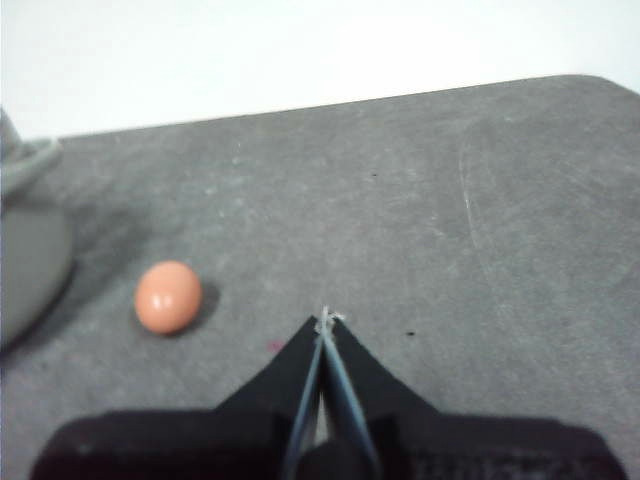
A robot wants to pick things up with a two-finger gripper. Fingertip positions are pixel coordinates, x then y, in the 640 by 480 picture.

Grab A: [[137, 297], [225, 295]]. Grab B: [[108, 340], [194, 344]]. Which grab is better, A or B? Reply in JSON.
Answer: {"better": "A", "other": "slips"}

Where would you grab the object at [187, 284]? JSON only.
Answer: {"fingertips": [[126, 329], [218, 291]]}

